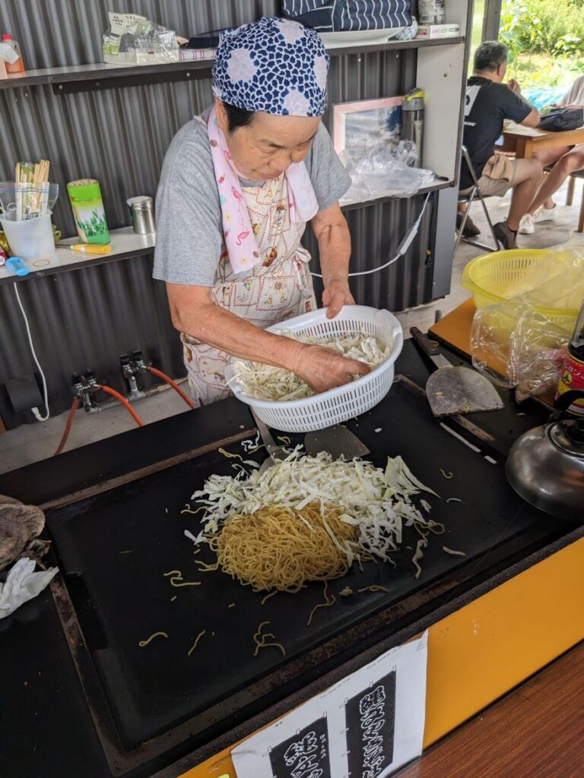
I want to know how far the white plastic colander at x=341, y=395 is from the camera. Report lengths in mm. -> Approx. 1512 mm
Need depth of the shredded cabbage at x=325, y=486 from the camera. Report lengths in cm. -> Approx. 142.8 cm
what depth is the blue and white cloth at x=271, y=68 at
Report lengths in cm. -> Approx. 141.4 cm
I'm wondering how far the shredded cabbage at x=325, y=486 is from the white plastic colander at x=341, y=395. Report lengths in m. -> Approx. 0.181 m
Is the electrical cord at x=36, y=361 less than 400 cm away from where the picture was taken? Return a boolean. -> True
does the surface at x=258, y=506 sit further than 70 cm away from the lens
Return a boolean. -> True
